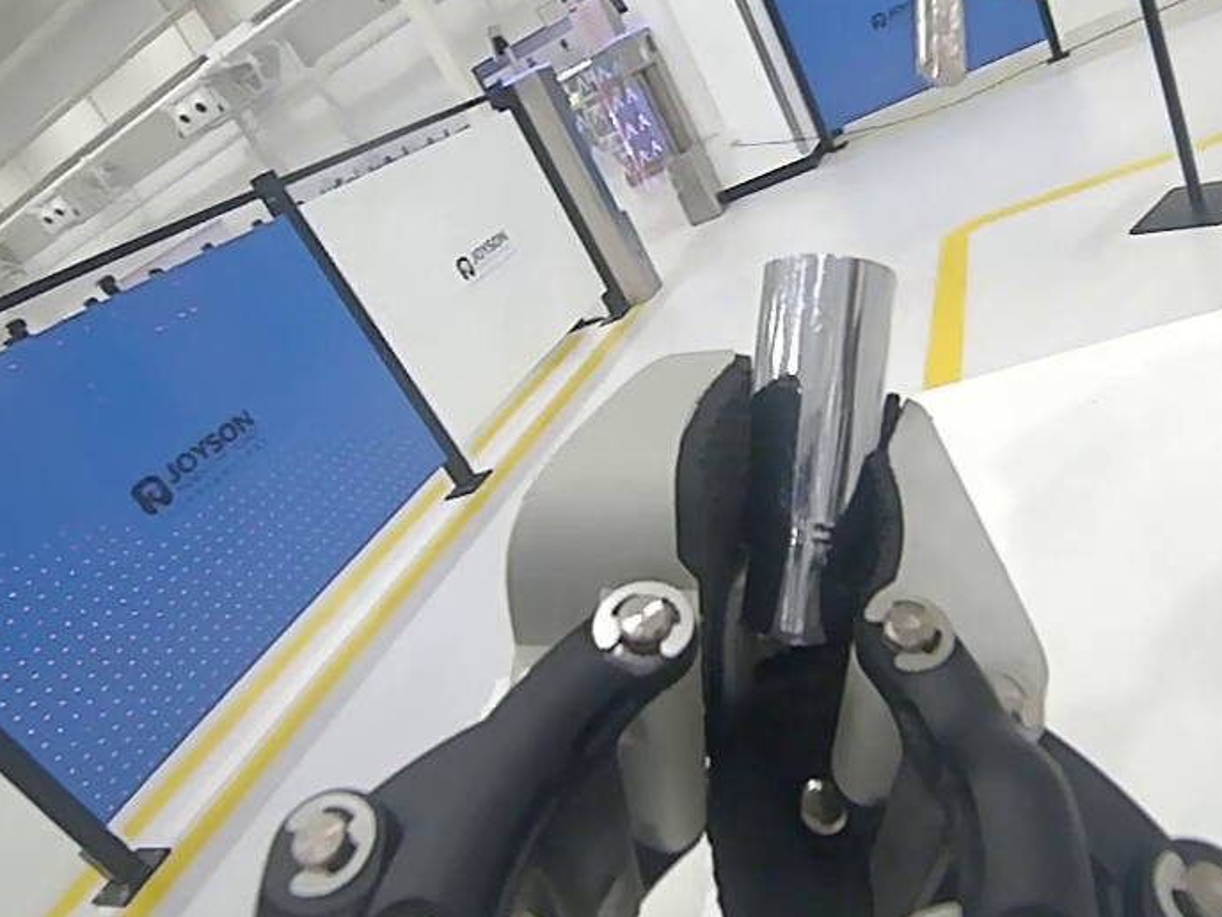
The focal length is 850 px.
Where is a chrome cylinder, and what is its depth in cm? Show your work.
Pixel: (823, 327)
Edge pixels: (792, 644), (830, 257)
Span in pixels = sqrt((830 - 792)^2 + (644 - 257)^2) = 389 px
True span ≈ 5.1 cm
Depth = focal length * true span / span in pixels = 850 * 5.1 / 389 = 11.1 cm
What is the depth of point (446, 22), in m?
5.558
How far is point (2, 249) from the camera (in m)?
5.577
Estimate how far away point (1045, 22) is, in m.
4.734
